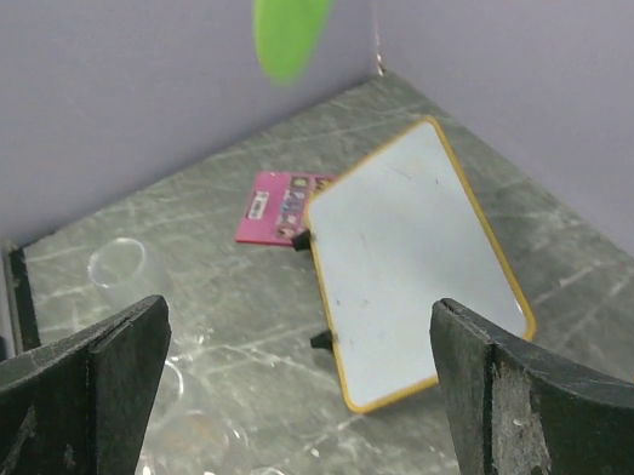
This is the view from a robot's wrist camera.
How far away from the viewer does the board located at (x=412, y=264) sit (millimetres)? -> 514 millimetres.
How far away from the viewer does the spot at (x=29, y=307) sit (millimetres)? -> 680 millimetres.
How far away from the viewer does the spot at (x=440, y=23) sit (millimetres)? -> 702 millimetres.
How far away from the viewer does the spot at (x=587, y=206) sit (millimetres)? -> 609 millimetres.
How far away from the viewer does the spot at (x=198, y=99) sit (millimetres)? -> 777 millimetres.
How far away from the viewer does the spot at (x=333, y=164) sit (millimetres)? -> 759 millimetres.
